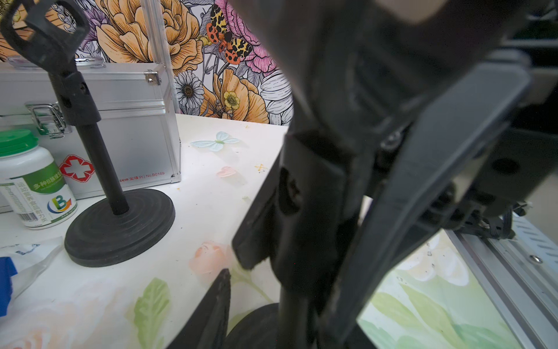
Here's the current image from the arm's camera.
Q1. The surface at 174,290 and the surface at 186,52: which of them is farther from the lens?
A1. the surface at 186,52

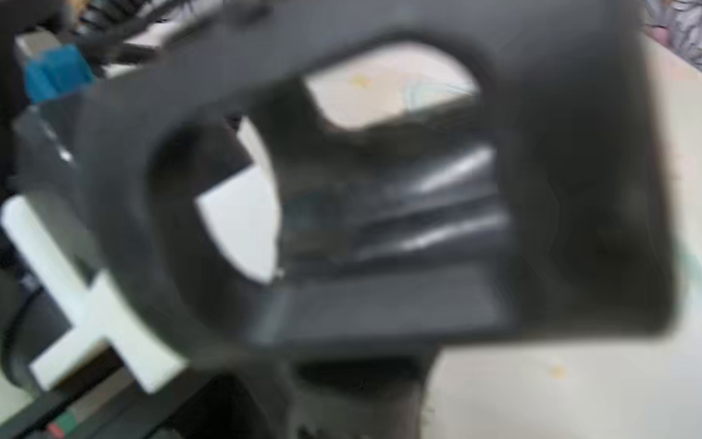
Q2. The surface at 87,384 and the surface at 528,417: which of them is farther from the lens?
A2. the surface at 528,417

